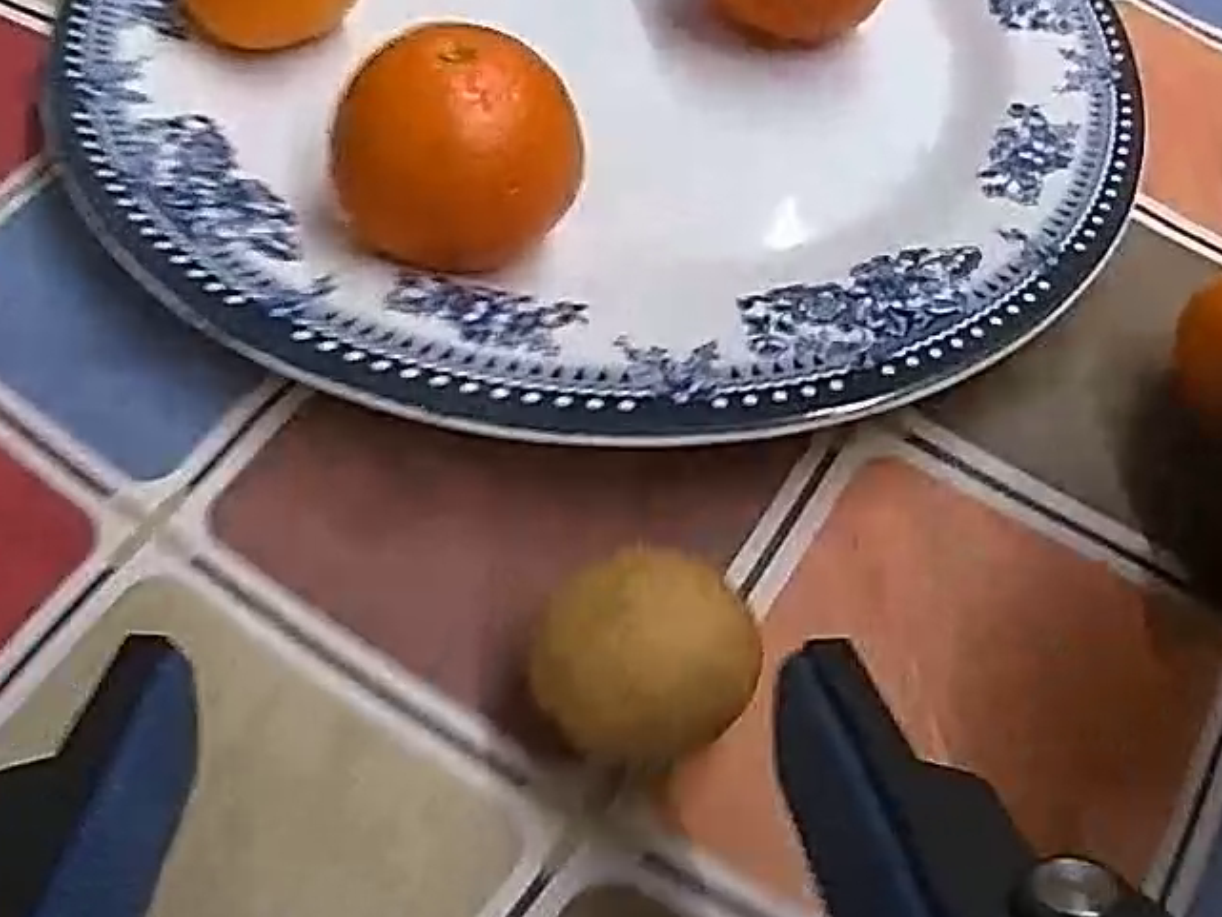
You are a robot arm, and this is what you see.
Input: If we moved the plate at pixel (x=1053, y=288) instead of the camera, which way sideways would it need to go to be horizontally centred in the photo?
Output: Left
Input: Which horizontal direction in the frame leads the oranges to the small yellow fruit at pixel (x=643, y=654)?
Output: Right
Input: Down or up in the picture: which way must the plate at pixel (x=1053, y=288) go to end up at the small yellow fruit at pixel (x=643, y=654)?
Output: Down
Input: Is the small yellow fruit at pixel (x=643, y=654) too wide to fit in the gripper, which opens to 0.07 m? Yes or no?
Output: No
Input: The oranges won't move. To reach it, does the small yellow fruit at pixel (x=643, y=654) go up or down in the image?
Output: Up
